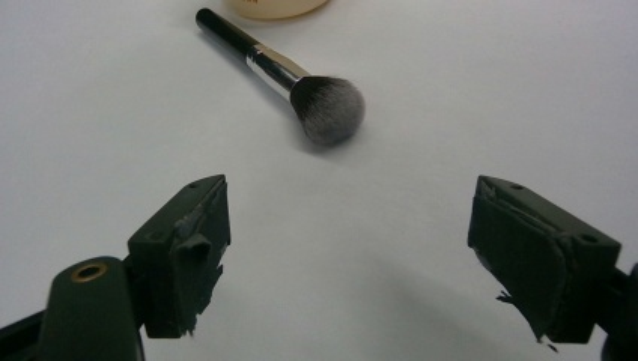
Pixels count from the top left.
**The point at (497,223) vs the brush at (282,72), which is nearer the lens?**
The point at (497,223).

